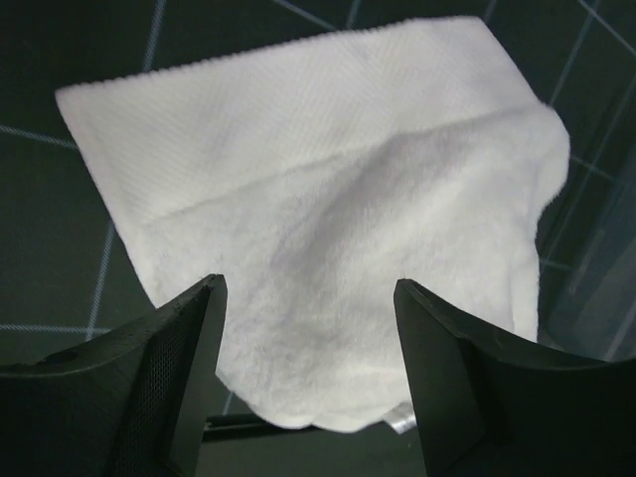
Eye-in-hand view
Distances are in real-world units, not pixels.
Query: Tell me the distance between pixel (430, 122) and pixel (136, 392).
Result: About 0.236 metres.
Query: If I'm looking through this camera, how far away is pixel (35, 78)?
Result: About 0.183 metres.
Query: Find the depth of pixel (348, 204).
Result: About 0.248 metres.
